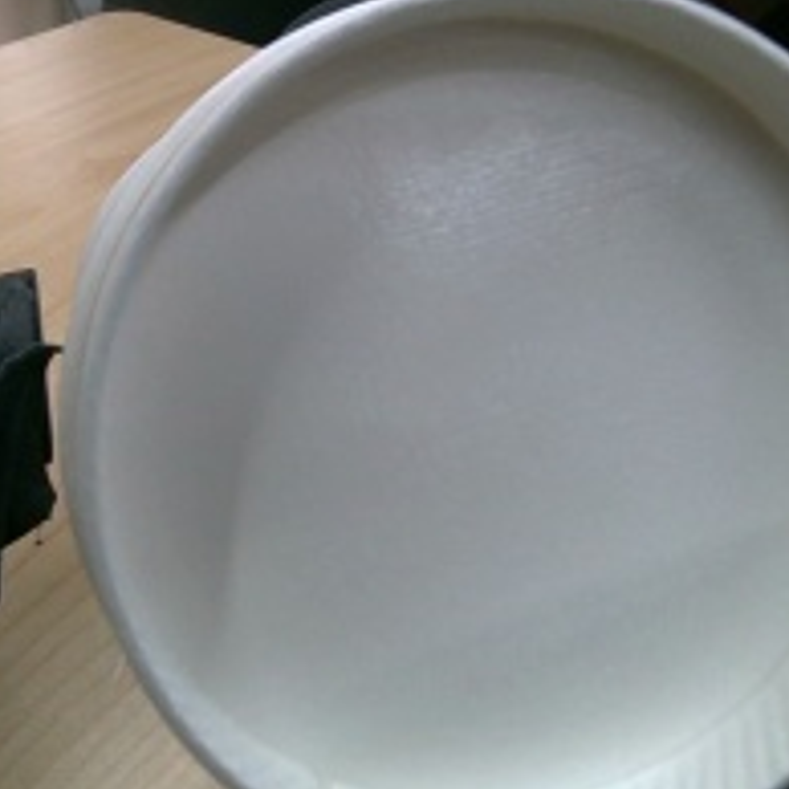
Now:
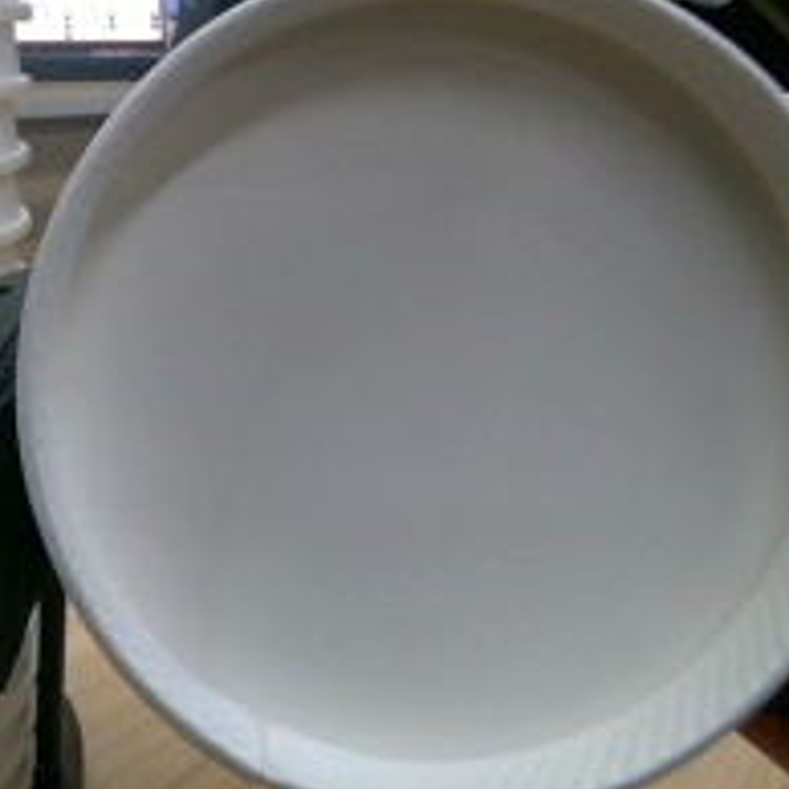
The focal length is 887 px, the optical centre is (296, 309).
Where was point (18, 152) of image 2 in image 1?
out of view
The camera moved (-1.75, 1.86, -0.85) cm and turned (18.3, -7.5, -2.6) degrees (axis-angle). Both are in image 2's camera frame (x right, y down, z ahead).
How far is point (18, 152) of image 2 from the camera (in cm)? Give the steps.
Same point in image 1: out of view, so can't triangulate
Estimated depth ≈ 17.7 cm
